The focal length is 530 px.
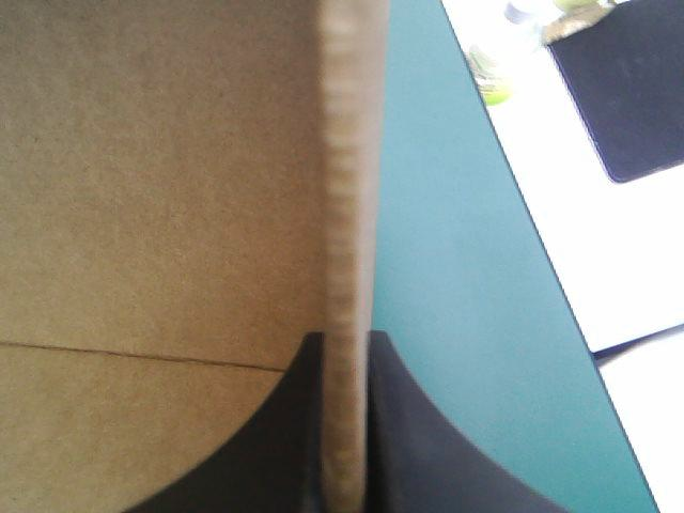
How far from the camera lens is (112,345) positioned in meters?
0.195

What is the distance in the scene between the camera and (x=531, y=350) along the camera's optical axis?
1.112 ft

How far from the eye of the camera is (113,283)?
0.188 m

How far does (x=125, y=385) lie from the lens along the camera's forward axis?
192 mm

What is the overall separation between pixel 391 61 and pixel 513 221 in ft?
0.481

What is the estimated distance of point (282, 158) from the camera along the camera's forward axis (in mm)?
172

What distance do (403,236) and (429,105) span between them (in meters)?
0.099

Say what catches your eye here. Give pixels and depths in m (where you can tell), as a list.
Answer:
- box (347, 214)
- broad panel (161, 192): 0.178 m

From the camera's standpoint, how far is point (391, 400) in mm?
89

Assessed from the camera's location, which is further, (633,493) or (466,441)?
(633,493)

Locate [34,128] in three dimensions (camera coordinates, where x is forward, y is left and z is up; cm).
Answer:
(17.6, 10.1, 3.4)

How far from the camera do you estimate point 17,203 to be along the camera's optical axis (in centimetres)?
18.3

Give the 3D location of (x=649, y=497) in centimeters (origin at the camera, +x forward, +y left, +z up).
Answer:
(32.1, -18.6, -16.1)

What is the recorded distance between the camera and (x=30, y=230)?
185 mm

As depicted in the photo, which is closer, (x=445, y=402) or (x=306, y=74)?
(x=306, y=74)

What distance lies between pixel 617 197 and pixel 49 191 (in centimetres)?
36.7

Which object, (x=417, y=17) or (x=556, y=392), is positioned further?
(x=417, y=17)

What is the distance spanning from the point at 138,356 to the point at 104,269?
3.5 centimetres
